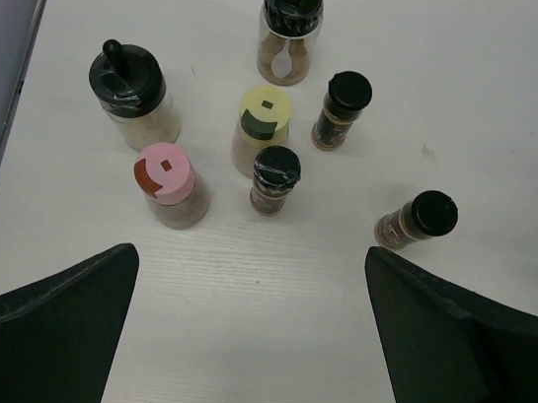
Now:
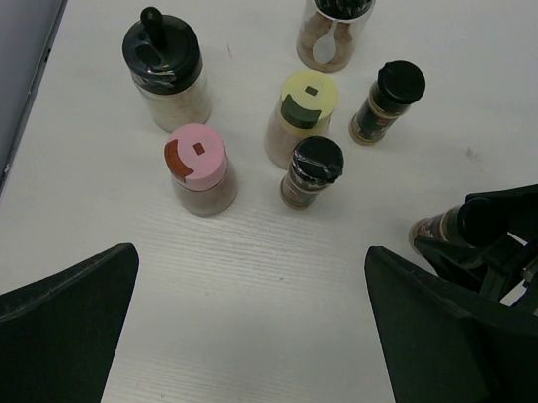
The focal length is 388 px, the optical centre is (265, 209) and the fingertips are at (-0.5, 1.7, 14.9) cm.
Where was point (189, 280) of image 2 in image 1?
[169, 290]
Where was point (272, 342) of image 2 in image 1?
[253, 343]
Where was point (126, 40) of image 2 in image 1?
[92, 71]
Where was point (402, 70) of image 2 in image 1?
[349, 80]
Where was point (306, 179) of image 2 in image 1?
[267, 186]
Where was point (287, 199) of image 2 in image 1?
[257, 207]
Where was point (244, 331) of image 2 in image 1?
[225, 335]
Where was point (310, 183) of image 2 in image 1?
[272, 190]
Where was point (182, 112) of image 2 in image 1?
[151, 133]
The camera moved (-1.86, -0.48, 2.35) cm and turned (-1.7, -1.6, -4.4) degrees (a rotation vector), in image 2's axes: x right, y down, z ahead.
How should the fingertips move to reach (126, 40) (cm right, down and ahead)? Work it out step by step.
In image 1: (92, 71)
Lens distortion: small
Without the rotation = (92, 71) rotated by (1.7, 1.6, 4.4) degrees = (114, 47)
Parallax in x = 114 − 126 = -12 px
Pixels from centre = 114 − 265 = -151 px
Depth = (focal length × move right − pixels from centre × move ahead) ÷ parallax = (388 × (-1.86) − (-151) × 2.35) ÷ (-12) = (-721.68 − (-354.85)) ÷ (-12) = -366.83 ÷ (-12) = 30.6 cm
Right of the camera ≈ -11.1 cm
Down from the camera ≈ -13.5 cm
Offset = (right, down, depth) − fingertips = (-11.1, -13.5, 30.6) − (-0.5, 1.7, 14.9) = (-10.6, -15.2, 15.7) cm
Between the fingers? no
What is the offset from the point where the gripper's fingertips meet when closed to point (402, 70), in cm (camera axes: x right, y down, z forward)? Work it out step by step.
In image 1: (349, 80)
Lens distortion: small
Without the rotation = (349, 80) rotated by (1.7, 1.6, 4.4) degrees = (372, 74)
Parallax in x = 372 − 402 = -30 px
Pixels from centre = 372 − 265 = 107 px
Depth = (focal length × move right − pixels from centre × move ahead) ÷ parallax = (388 × (-1.86) − 107 × 2.35) ÷ (-30) = (-721.68 − 251.45) ÷ (-30) = -973.13 ÷ (-30) = 32.4 cm
Right of the camera = (x − centre x) × depth ÷ focal length = (402 − 265) × 32.4 ÷ 388 = 11.4 cm
Down from the camera = (y − centre y) × depth ÷ focal length = (70 − 209) × 32.4 ÷ 388 = -11.6 cm
Offset = (right, down, depth) − fingertips = (11.4, -11.6, 32.4) − (-0.5, 1.7, 14.9) = (11.9, -13.3, 17.5) cm
Between the fingers? no
